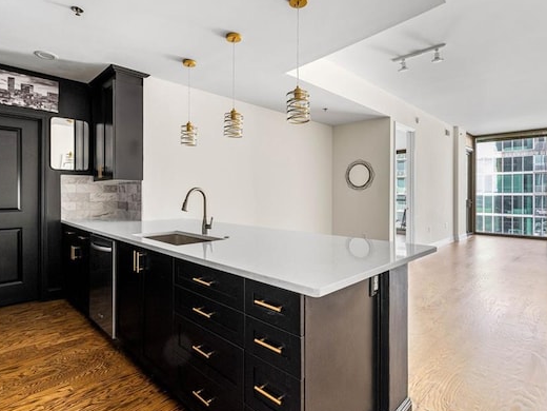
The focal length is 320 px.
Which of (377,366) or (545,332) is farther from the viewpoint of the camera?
(545,332)

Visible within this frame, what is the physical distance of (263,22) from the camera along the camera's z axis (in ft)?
7.91

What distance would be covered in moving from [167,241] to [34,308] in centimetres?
187

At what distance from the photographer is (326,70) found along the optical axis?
13.4 feet

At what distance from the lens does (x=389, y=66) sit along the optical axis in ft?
14.2

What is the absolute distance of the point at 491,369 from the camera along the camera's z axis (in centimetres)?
228

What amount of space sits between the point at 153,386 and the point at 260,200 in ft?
10.5

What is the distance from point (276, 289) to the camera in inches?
48.9

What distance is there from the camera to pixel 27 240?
3306 mm

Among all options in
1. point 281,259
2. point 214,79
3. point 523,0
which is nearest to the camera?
point 281,259

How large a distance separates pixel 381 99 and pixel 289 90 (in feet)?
6.58

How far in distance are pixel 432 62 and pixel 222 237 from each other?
358 centimetres

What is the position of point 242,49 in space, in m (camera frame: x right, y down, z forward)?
(-0.28, -1.41, 2.87)

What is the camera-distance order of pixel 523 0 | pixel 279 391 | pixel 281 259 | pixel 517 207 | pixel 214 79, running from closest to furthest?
pixel 279 391 < pixel 281 259 < pixel 523 0 < pixel 214 79 < pixel 517 207

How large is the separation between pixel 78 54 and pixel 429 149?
21.6 feet

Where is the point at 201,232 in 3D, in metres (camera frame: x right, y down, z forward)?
(-0.59, 0.22, 2.59)

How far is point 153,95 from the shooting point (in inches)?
139

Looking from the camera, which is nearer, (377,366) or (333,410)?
(333,410)

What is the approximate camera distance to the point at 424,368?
2.28 m

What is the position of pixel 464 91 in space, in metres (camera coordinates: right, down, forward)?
(3.07, -1.85, 5.40)

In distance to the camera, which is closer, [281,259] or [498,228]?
[281,259]

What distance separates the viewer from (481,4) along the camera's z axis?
9.56 ft

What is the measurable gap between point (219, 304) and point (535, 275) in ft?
17.4
